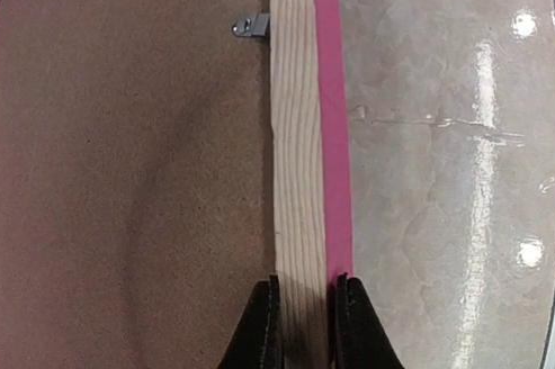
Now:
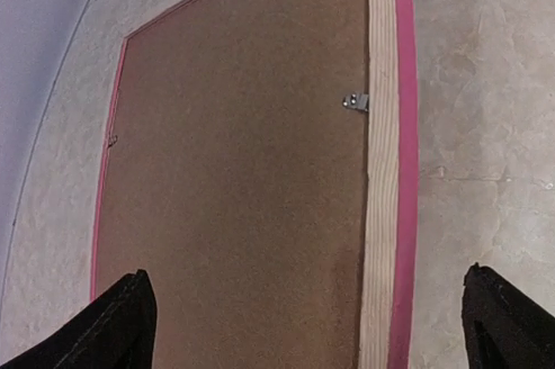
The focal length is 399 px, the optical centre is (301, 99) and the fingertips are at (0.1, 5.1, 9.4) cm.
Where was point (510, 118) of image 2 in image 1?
[444, 51]
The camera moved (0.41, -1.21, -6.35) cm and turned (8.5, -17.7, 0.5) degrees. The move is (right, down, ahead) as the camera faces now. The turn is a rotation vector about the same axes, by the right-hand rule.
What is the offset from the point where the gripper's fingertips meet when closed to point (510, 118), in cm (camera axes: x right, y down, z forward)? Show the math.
In image 1: (444, 51)
Lens distortion: too large to triangulate
Depth ~ 26.4 cm
Right of the camera ~ 15.3 cm
Down from the camera ~ 1.4 cm
From the fingertips = (right, down, depth) - fingertips = (15.3, 1.4, 26.4) - (0.1, 5.1, 9.4) = (15.2, -3.7, 17.0) cm
Between the fingers? no
